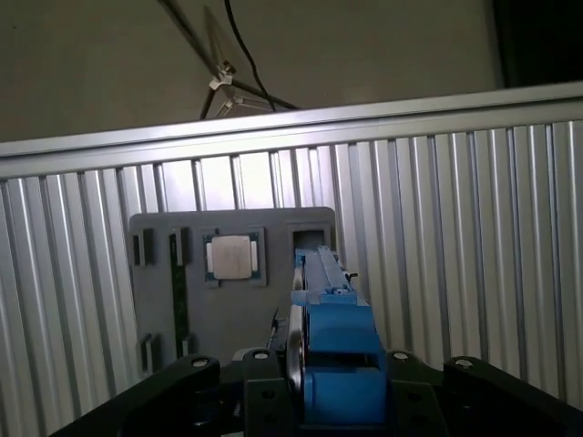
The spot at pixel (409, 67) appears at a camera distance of 1174 mm.
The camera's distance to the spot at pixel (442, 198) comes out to 378 mm.
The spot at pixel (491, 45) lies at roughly 1175 mm from the camera.
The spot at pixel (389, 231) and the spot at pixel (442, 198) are 66 mm apart.
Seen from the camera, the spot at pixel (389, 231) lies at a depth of 378 mm.
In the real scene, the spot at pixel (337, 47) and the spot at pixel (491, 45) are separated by 508 mm, point to point.
